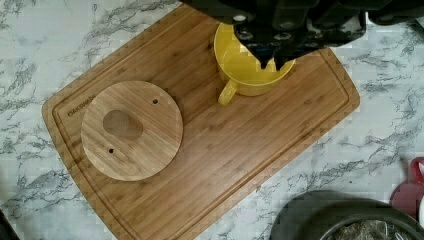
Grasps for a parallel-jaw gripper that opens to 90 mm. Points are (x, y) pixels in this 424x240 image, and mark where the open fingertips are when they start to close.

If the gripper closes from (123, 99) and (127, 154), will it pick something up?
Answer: Yes

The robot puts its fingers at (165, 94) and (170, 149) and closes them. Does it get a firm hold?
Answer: No

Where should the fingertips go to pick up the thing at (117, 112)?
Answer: [[114, 144], [134, 109]]

